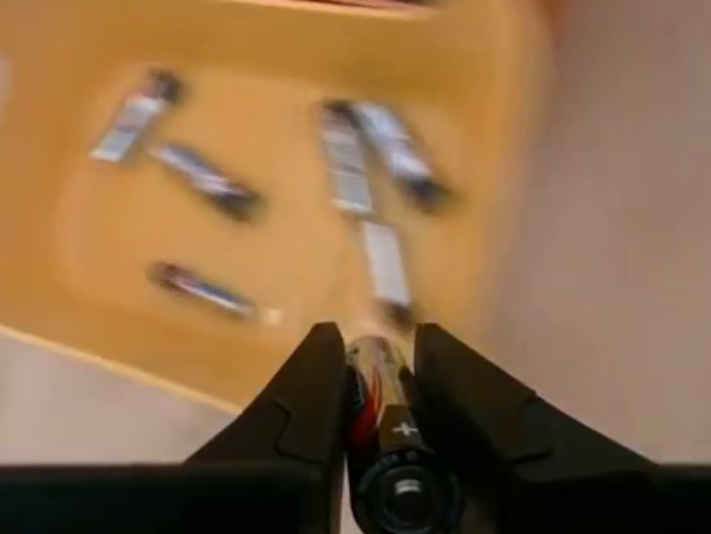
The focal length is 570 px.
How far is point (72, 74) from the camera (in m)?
0.249
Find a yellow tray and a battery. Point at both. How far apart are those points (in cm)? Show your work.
Yellow tray: at (32, 227), depth ≈ 25.4 cm
Battery: at (234, 199), depth ≈ 24.7 cm
Difference in the image plane ≈ 9.3 cm
Depth difference = 25.4 - 24.7 = 0.7 cm
Distance = √(difference in the image plane² + depth difference²) = √(9.3² + 0.7²) = 9.3 cm
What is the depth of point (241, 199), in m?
0.248
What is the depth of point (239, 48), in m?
0.239
